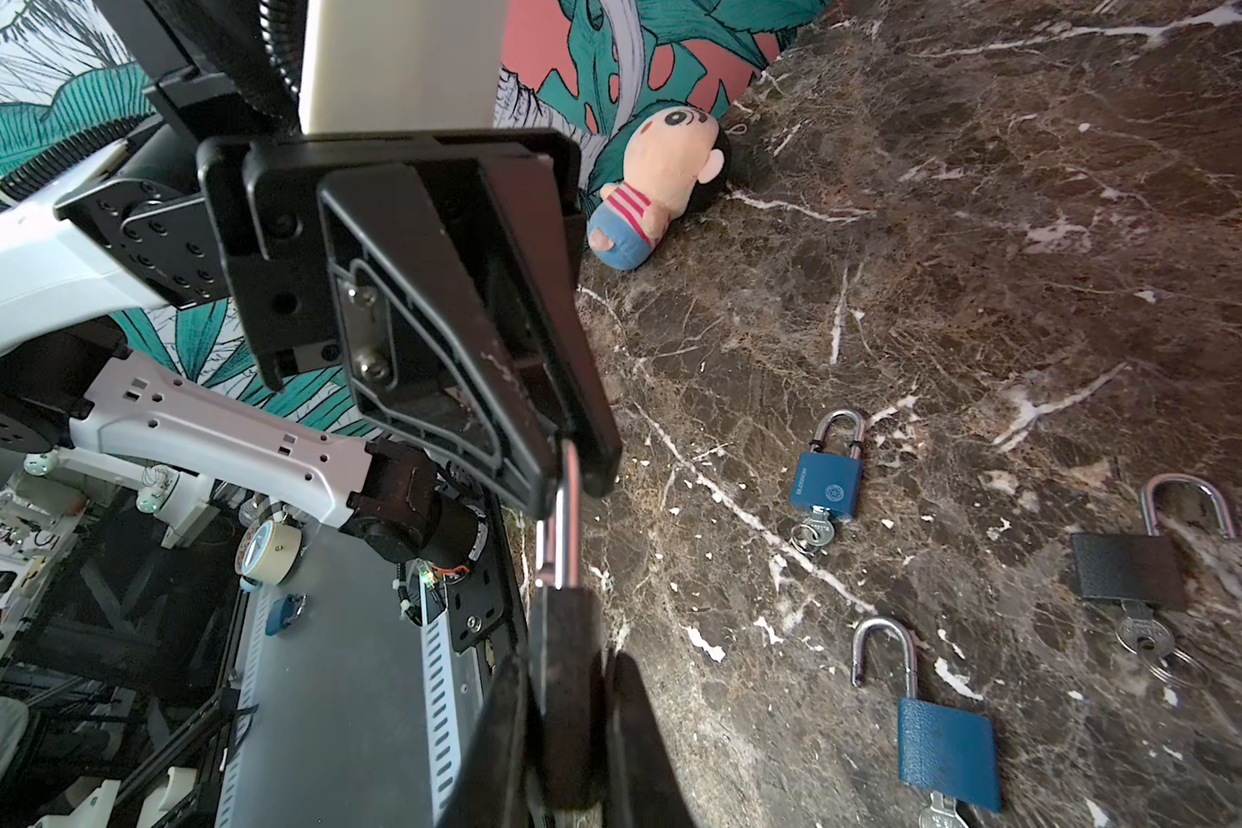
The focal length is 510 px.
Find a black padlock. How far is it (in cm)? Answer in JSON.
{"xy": [562, 659], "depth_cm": 7.9}
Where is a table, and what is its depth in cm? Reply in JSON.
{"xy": [1017, 236], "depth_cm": 33.5}
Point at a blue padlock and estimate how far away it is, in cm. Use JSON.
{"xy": [824, 483], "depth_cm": 32.7}
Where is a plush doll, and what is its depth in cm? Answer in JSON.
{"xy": [656, 188], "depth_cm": 53.0}
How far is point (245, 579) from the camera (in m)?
0.790
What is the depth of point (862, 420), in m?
0.338
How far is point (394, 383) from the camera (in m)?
0.138
